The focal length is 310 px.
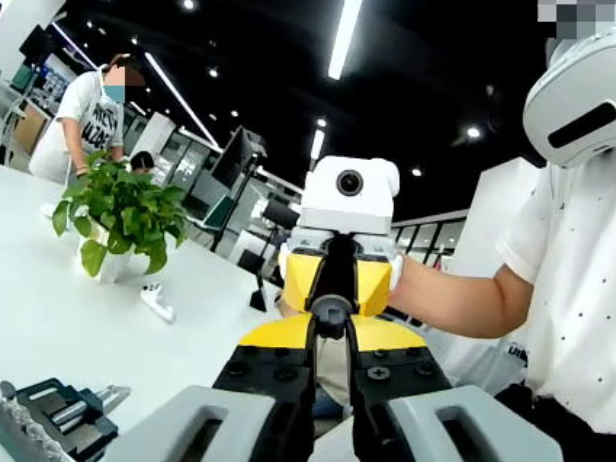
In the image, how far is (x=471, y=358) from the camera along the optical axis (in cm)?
182.0

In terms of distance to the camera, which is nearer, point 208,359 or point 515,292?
point 515,292

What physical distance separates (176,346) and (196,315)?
213 millimetres

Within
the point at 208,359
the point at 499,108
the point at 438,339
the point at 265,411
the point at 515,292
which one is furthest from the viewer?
the point at 499,108

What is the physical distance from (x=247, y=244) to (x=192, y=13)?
3132mm

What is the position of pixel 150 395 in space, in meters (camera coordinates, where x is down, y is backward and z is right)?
(0.266, -0.381, -0.244)

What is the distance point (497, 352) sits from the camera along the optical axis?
1.649 metres

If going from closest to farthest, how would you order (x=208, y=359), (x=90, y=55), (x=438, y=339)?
(x=208, y=359) < (x=438, y=339) < (x=90, y=55)

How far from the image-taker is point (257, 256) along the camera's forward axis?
4.102 meters

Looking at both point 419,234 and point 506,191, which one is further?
point 419,234

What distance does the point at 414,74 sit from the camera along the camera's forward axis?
2.437 m

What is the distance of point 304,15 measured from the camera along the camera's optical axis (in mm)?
2287

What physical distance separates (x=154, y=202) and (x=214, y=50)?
3596 mm

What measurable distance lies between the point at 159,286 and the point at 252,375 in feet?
2.384

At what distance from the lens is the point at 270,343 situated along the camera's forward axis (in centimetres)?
9.6

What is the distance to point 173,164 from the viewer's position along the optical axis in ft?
17.234

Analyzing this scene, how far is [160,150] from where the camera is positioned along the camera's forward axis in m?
5.247

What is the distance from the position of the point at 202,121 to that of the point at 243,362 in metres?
6.118

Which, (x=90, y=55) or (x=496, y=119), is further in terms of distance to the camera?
(x=90, y=55)

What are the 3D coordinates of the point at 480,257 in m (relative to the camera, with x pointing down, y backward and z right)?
(0.281, -2.381, 1.497)

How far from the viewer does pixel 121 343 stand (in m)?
0.462

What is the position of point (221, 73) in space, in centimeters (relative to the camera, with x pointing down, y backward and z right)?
(-219.4, -380.8, -126.8)

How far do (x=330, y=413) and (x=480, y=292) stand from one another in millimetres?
985
